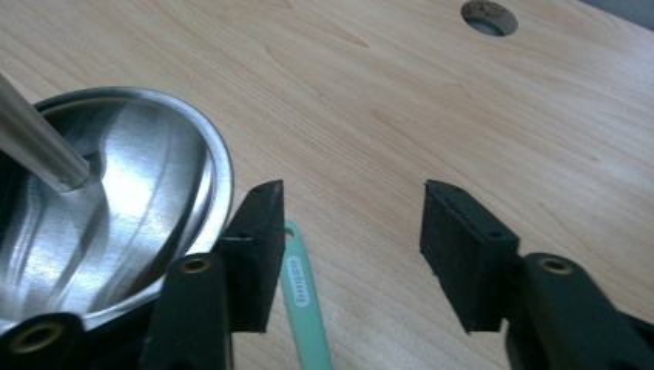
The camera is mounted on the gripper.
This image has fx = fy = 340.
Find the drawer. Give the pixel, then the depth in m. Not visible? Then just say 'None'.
None
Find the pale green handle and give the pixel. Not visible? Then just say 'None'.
(x=304, y=298)
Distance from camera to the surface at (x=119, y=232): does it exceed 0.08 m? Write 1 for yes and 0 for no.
1
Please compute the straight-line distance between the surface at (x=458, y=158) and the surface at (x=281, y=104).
About 0.119 m.
